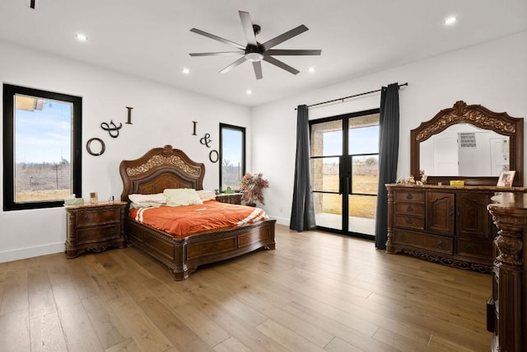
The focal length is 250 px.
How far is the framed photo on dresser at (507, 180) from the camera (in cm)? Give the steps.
Edges: (496, 186), (515, 171)
Real span: about 31.5 cm
Apparent span = sqrt((515 - 496)^2 + (186 - 171)^2) = 24 px
Distance = focal length * real span / apparent span = 250 * 31.5 / 24 = 328.1 cm
